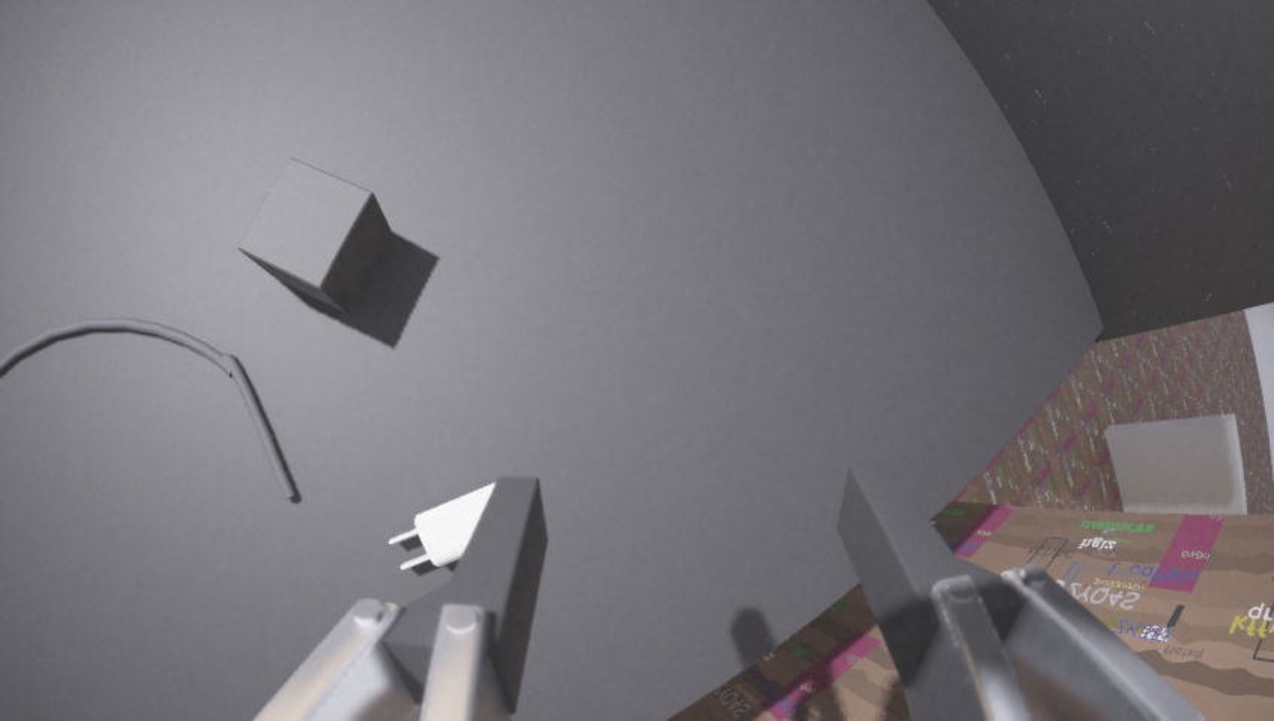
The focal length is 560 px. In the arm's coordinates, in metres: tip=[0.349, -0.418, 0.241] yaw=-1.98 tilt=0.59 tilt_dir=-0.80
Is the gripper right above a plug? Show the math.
Plug: at (446, 527)
Spot straight below the gripper: (584, 469)
Gap right in the image ≈ -0.065 m
Gap up in the image ≈ -0.024 m
Image right, in the arm's axes = (cos(yaw), sin(yaw)) = (cos(-1.98), sin(-1.98)) = (-0.398, -0.917)
Image up, in the arm's axes = (-sin(yaw), cos(yaw)) = (0.917, -0.398)
Move = gap right · image right + gap up · image up = -0.065 · (-0.398, -0.917) + (-0.024) · (0.917, -0.398) = (0.004, 0.069) m
New position = tip + move = (0.349, -0.418) + (0.004, 0.069) = (0.353, -0.349) m
Distance to move = √(0.004² + 0.069²) = 0.069 m
Lined up (within 0.02 m)? 0.069 ≥ 0.02, so no
